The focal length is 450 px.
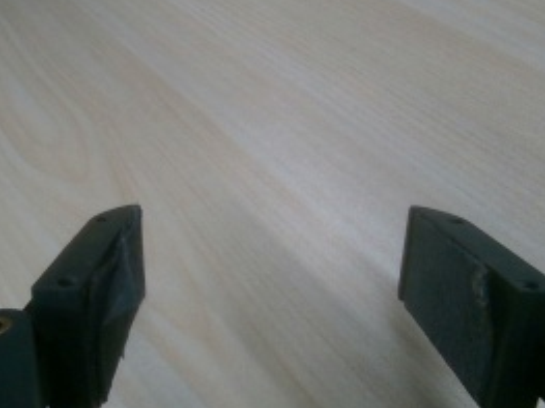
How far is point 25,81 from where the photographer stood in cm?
18.7

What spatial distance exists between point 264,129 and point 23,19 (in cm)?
14.5

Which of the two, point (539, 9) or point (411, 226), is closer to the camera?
point (411, 226)

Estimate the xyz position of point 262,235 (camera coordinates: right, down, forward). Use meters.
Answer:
(-0.003, 0.009, 0.137)

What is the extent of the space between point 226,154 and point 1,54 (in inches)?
5.19

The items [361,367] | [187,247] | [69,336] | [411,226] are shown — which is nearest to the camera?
[69,336]

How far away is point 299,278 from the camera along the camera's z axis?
5.07 inches

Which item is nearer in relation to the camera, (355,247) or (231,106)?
(355,247)

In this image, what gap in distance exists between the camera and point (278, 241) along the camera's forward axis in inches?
5.30

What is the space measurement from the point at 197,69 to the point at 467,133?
0.097 metres

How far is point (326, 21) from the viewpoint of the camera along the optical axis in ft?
0.560

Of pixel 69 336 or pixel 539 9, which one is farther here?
pixel 539 9

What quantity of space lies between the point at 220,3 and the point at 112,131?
0.071 metres

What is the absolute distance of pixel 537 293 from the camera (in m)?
0.068

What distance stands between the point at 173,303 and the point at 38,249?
0.181 ft

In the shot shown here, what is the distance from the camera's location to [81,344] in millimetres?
64

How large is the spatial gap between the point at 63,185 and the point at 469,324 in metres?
0.138

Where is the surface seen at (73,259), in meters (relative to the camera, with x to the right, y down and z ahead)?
(-0.033, 0.009, 0.072)

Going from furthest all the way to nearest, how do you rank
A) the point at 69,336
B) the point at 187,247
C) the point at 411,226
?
the point at 187,247, the point at 411,226, the point at 69,336

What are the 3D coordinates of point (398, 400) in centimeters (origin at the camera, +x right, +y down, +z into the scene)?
(3.0, 4.8, 11.1)

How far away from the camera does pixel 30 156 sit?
0.167 meters

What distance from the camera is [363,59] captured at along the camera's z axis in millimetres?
160

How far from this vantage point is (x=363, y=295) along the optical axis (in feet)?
0.407
